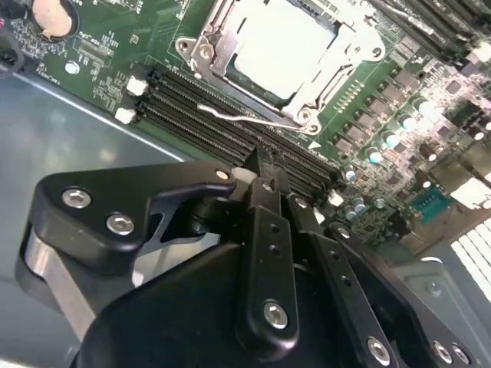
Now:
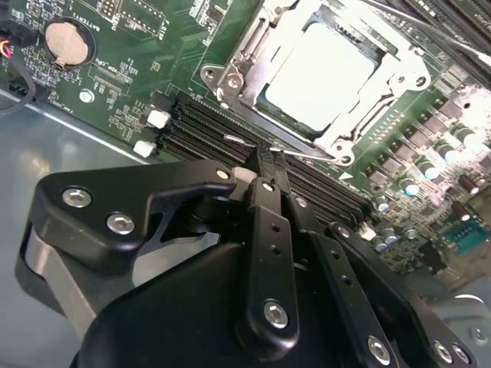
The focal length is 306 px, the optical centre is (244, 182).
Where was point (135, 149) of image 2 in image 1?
[116, 116]
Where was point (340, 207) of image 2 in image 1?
[311, 176]
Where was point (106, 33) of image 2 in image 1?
[88, 7]
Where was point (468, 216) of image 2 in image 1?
[429, 183]
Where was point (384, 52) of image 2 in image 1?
[340, 24]
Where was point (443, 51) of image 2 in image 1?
[395, 23]
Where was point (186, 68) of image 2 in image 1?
[162, 41]
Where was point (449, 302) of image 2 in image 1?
[411, 263]
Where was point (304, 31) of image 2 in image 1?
[266, 4]
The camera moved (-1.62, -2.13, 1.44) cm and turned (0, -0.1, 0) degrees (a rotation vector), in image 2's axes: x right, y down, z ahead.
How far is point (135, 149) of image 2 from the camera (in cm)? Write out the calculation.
In image 1: (116, 116)
Lens distortion: small
With the camera's turn undone = (116, 116) rotated by (0, 0.1, 0) degrees = (117, 116)
Disparity in y = 116 − 149 = -33 px
Pixels from centre = 116 − 182 = -66 px
Depth = (focal length × move down − pixels from centre × move ahead) ÷ disparity = (306 × (-2.13) − (-66) × 1.44) ÷ (-33) = (-651.78 − (-95.04)) ÷ (-33) = -556.74 ÷ (-33) = 16.9 cm
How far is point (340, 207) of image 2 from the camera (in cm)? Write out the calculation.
In image 1: (311, 176)
Lens distortion: small
With the camera's turn undone = (311, 176) rotated by (0, 0.1, 0) degrees = (312, 176)
Disparity in y = 176 − 207 = -31 px
Pixels from centre = 176 − 182 = -6 px
Depth = (focal length × move down − pixels from centre × move ahead) ÷ disparity = (306 × (-2.13) − (-6) × 1.44) ÷ (-31) = (-651.78 − (-8.64)) ÷ (-31) = -643.14 ÷ (-31) = 20.7 cm
